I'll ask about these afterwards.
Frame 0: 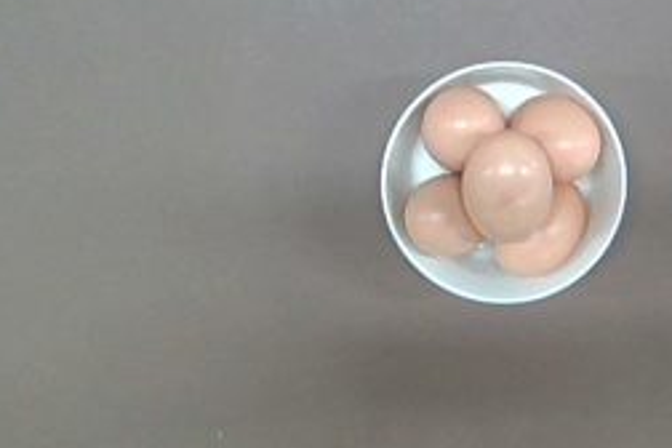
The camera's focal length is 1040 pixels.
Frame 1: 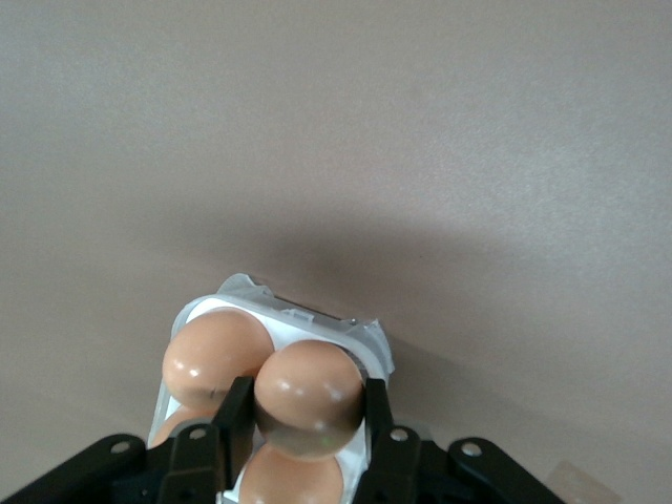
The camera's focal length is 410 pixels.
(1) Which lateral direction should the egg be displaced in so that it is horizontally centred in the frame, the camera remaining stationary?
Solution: right
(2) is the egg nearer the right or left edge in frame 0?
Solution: right
